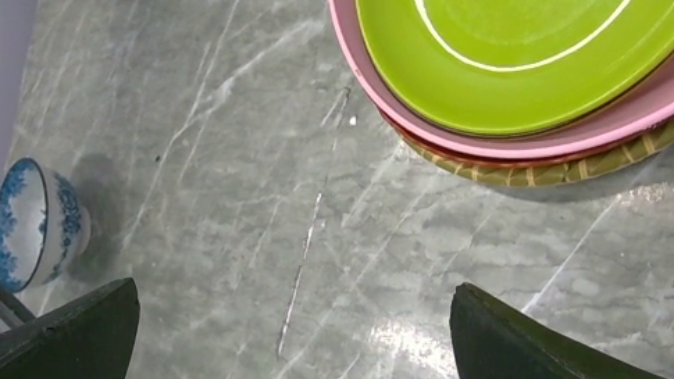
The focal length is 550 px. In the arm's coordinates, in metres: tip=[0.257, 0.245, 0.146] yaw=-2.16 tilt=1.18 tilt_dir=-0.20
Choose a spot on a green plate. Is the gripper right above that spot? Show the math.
Green plate: pixel (513, 11)
Where the gripper would land: (501, 301)
Gap right in the image ≈ 0.030 m
Gap up in the image ≈ 0.112 m
Image right, in the arm's axes = (cos(yaw), sin(yaw)) = (cos(-2.16), sin(-2.16)) = (-0.556, -0.831)
Image up, in the arm's axes = (-sin(yaw), cos(yaw)) = (0.831, -0.556)
Move = gap right × image right + gap up × image up = 0.030 × (-0.556, -0.831) + 0.112 × (0.831, -0.556) = (0.076, -0.087) m
New position = tip + move = (0.257, 0.245) + (0.076, -0.087) = (0.333, 0.158) m
Distance to move = √(0.076² + (-0.087)²) = 0.116 m
Lined up (within 0.02 m)? 0.116 ≥ 0.02, so no
